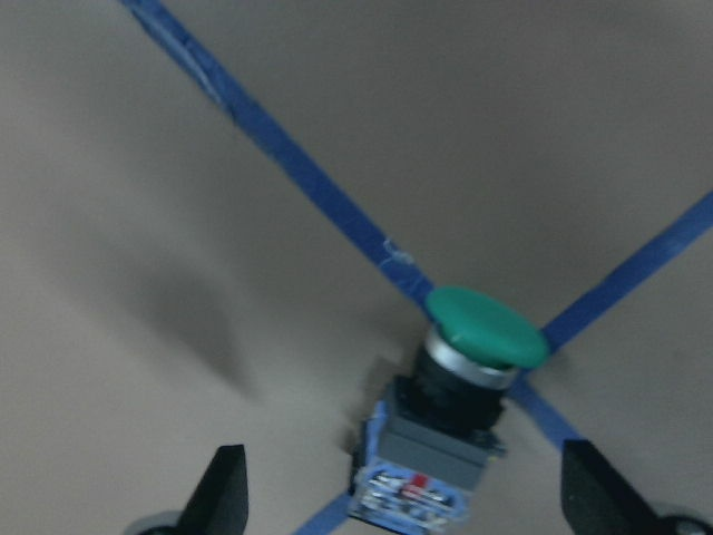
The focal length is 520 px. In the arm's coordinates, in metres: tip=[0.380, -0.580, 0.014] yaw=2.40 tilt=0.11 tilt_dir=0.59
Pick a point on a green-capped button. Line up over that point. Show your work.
Green-capped button: pixel (484, 329)
Spot straight below the gripper: (399, 454)
Gap right in the image ~ 0.023 m
Gap up in the image ~ 0.043 m
Image right, in the arm's axes = (cos(yaw), sin(yaw)) = (cos(2.40), sin(2.40)) = (-0.737, 0.675)
Image up, in the arm's axes = (-sin(yaw), cos(yaw)) = (-0.675, -0.737)
Move = gap right * image right + gap up * image up = 0.023 * (-0.737, 0.675) + 0.043 * (-0.675, -0.737) = (-0.046, -0.016) m
Target = tip + move = (0.380, -0.580) + (-0.046, -0.016) = (0.334, -0.596) m
Distance to move = sqrt((-0.046)**2 + (-0.016)**2) = 0.049 m
Lined up before moving (within 0.02 m)? 0.049 >= 0.02, so no
